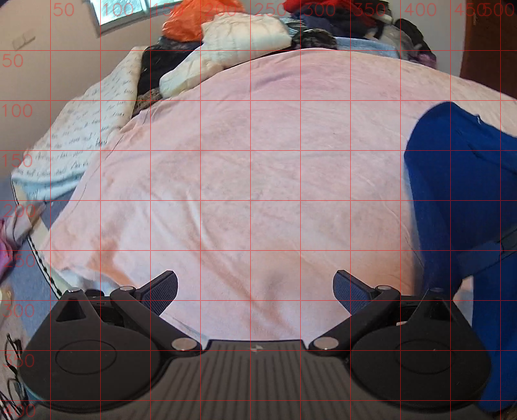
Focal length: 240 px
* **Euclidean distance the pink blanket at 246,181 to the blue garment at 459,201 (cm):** 26.5
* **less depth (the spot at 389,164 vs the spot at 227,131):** spot at 389,164
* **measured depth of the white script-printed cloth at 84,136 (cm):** 50.3
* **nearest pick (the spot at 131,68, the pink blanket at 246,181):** pink blanket at 246,181
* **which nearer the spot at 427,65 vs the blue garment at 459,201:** blue garment at 459,201
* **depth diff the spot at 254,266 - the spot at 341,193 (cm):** -4.1
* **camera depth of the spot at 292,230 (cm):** 23.3
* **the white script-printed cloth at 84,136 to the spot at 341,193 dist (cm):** 63.5
